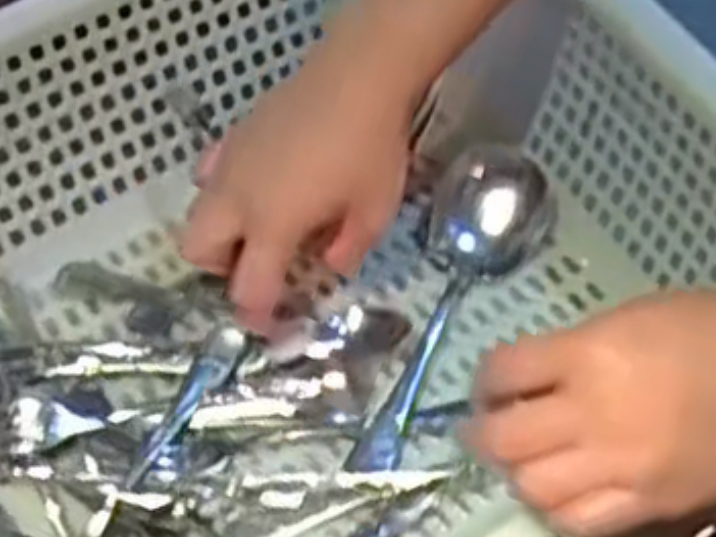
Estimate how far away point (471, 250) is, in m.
0.632
